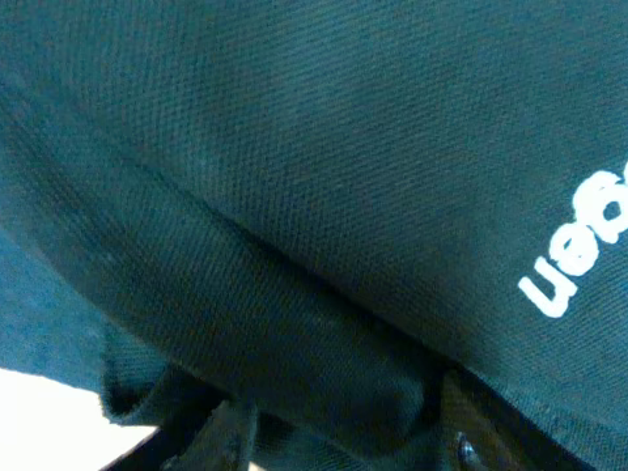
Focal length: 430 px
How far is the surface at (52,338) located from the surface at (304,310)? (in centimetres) Somewhere around 6.3 centimetres.
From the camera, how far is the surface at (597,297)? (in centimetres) The depth is 9.4 centimetres.
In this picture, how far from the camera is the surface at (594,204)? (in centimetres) 9.4 centimetres, roughly.
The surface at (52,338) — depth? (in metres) Roughly 0.106 metres from the viewpoint.
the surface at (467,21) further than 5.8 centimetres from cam yes
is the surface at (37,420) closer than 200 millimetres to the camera yes
